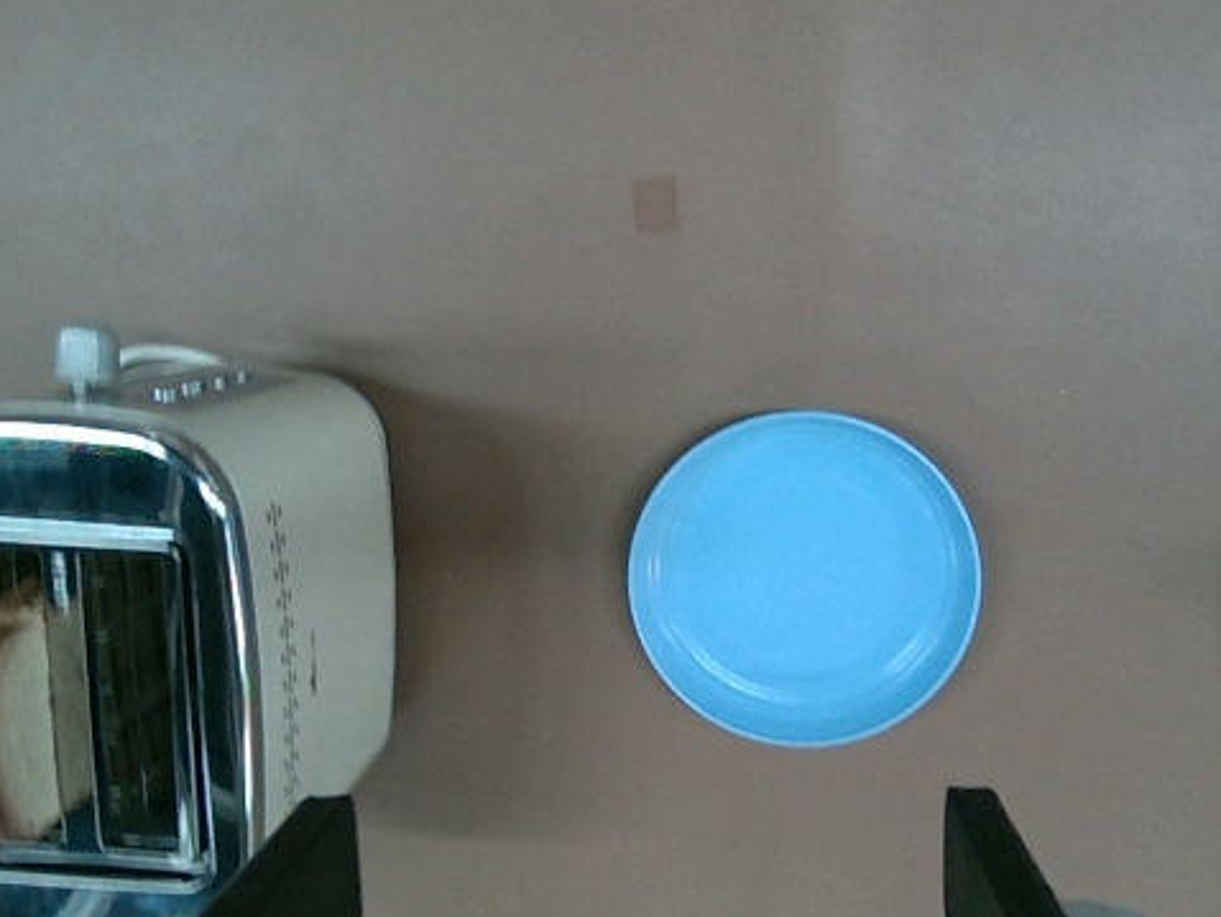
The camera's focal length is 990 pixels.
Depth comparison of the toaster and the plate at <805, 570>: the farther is the plate.
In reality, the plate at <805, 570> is 20.0cm wide.
